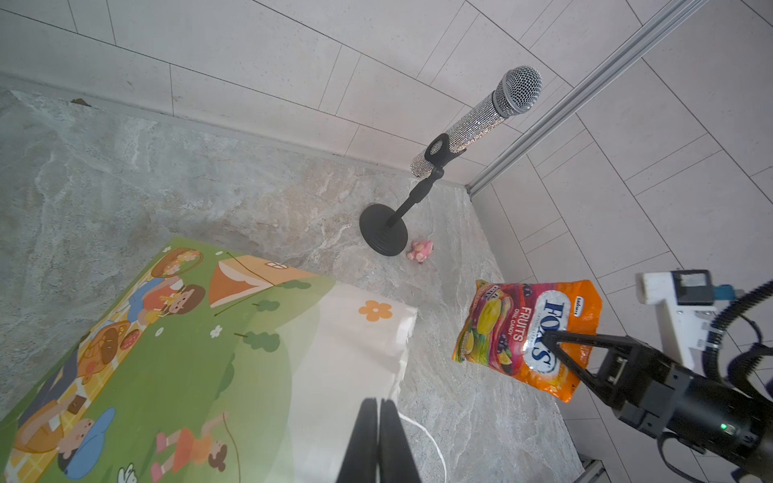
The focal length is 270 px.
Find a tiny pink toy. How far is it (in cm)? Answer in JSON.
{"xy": [420, 254], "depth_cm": 57.4}
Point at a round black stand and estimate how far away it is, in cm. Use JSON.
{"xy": [387, 240], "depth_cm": 55.7}
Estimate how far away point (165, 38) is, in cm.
37.9
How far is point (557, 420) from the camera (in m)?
0.603
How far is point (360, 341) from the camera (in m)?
0.176
